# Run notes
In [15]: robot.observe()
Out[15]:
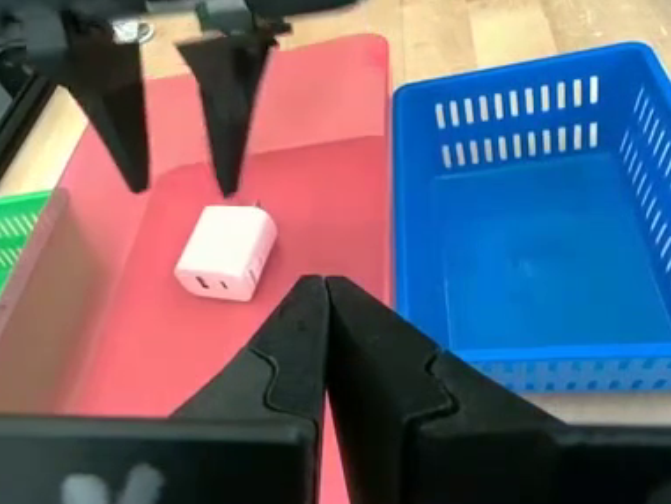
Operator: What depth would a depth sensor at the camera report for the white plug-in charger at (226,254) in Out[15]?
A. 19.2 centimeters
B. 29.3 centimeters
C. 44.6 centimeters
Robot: B
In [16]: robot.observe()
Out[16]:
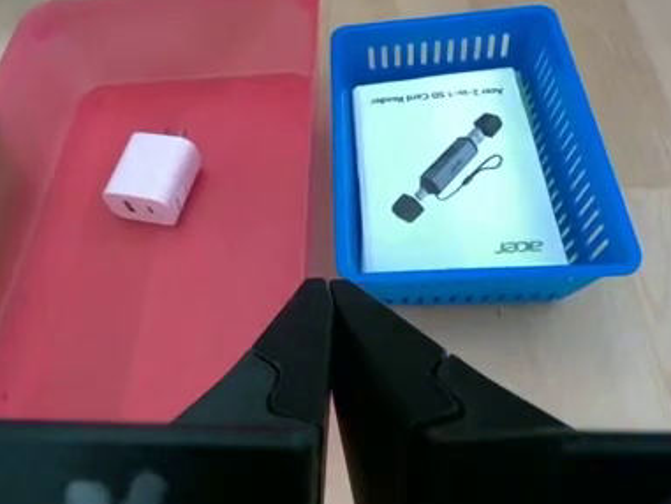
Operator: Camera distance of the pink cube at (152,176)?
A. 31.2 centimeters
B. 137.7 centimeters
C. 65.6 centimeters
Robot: A
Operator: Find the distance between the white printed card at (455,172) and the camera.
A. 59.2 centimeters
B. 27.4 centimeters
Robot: B
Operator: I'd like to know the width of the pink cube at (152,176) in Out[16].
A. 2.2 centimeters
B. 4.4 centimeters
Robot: B
